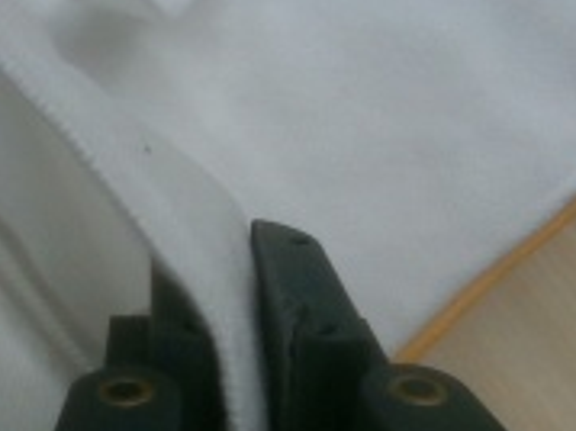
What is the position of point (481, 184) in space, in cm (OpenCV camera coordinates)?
(4.7, -0.8, 18.7)

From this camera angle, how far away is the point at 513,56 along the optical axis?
0.640 feet

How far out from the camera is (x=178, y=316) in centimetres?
8.3

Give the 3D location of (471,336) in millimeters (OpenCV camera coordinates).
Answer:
(45, 30, 185)

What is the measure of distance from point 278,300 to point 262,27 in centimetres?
11.8

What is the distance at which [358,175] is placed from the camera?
0.599ft

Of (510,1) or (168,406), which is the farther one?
(510,1)

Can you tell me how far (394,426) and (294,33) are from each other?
0.454 feet

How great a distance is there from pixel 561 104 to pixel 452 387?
0.457ft

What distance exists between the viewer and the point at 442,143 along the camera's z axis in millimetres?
188

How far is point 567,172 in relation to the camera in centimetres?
19.2

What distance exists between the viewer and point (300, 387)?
0.077 m

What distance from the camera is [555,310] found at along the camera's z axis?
19.3 cm

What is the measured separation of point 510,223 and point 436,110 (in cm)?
3.4

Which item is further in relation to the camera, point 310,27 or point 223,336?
point 310,27

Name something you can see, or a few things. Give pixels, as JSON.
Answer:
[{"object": "hem", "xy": [191, 213]}]

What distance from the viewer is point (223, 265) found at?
0.093m
